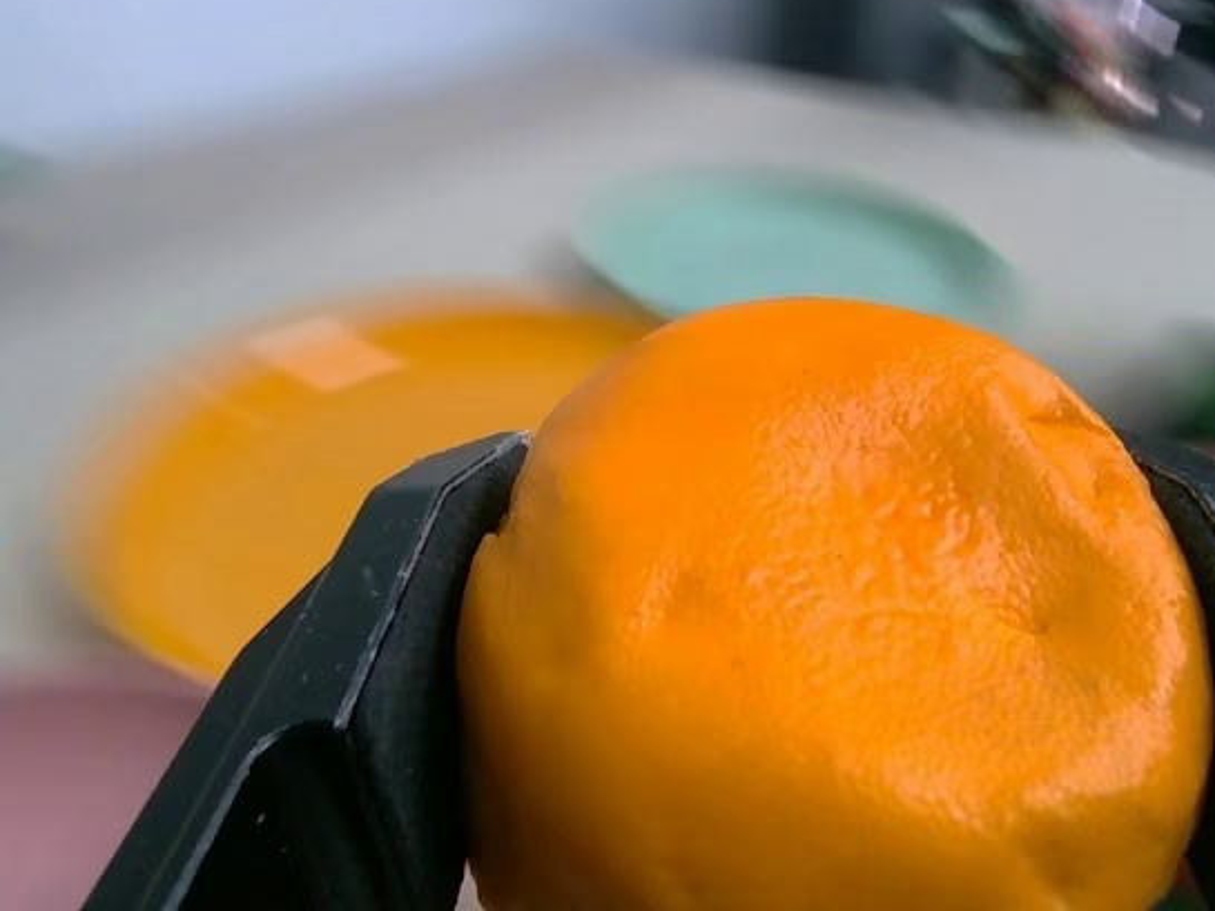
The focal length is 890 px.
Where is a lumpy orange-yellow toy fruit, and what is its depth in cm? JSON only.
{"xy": [834, 631], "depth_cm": 6.1}
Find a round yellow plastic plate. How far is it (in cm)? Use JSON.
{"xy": [255, 419], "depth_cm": 27.2}
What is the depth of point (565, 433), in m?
0.075
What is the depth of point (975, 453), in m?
0.072
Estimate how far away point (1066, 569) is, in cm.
6.6
